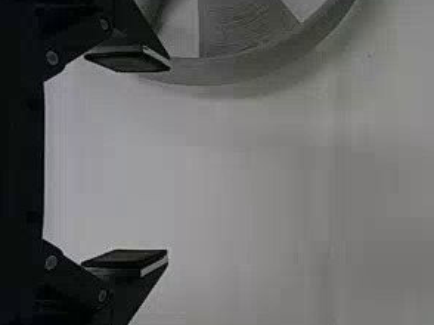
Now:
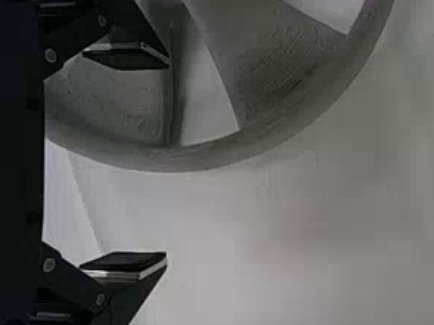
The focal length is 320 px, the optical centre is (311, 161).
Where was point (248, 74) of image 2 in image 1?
[220, 24]
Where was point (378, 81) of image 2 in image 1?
[316, 70]
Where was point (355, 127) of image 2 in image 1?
[287, 97]
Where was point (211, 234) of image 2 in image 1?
[142, 139]
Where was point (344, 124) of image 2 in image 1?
[280, 92]
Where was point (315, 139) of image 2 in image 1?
[254, 95]
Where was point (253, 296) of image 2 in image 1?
[158, 200]
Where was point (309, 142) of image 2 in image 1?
[249, 95]
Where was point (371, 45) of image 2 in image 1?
[317, 38]
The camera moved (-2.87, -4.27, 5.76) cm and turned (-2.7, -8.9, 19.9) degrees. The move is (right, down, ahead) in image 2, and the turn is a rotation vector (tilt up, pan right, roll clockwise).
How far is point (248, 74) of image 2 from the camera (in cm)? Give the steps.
In image 1: (220, 24)
Lens distortion: small
With the camera's turn undone = (220, 24) rotated by (2.7, 8.9, -19.9) degrees = (228, 42)
Parallax in y = 42 - 74 = -32 px
Pixels from centre = 42 - 161 = -119 px
Depth = (focal length * move down - pixels from centre * move ahead) / parallax = (320 * (-4.27) - (-119) * 5.76) / (-32) = (-1366.4 - (-685.44)) / (-32) = -680.96 / (-32) = 21.3 cm
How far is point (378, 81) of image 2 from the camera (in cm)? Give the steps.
In image 1: (316, 70)
Lens distortion: small
With the camera's turn undone = (316, 70) rotated by (2.7, 8.9, -19.9) degrees = (331, 48)
Parallax in x = 331 - 378 = -47 px
Pixels from centre = 331 - 311 = 20 px
Depth = (focal length * move right - pixels from centre * move ahead) / parallax = (320 * (-2.87) - 20 * 5.76) / (-47) = (-918.4 - 115.2) / (-47) = -1033.6 / (-47) = 22.0 cm
